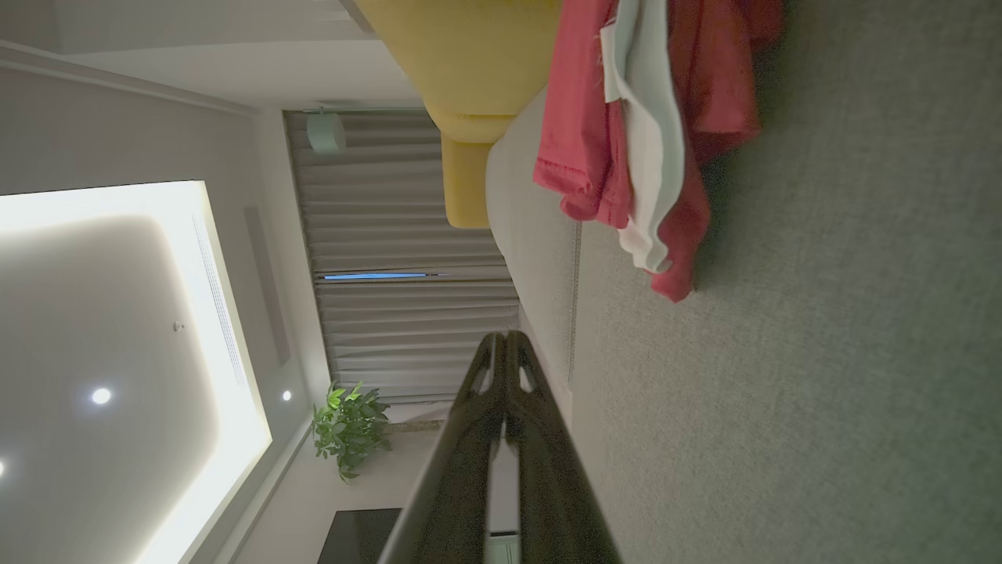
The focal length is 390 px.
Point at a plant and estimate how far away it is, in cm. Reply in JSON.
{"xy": [349, 420], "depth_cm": 327.9}
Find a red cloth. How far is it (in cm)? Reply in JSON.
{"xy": [718, 28], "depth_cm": 11.8}
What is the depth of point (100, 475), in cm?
192.2
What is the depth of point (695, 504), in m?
0.187
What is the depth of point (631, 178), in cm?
16.8
